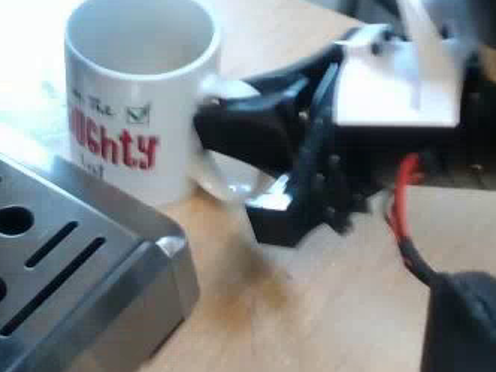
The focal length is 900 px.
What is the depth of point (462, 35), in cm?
34.9
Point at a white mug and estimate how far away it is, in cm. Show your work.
Position in the image: (142, 45)
Opposite edges: (69, 100), (254, 90)
Size in the image = sqrt((254 - 69)**2 + (100 - 90)**2) = 185 px
Actual size ~ 9.8 cm
Distance from the camera = focal length * actual size / size in the image = 900 * 9.8 / 185 = 47.7 cm
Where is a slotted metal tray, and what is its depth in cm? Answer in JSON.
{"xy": [39, 292], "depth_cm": 37.7}
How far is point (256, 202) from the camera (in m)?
0.375
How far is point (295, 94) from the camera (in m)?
0.411
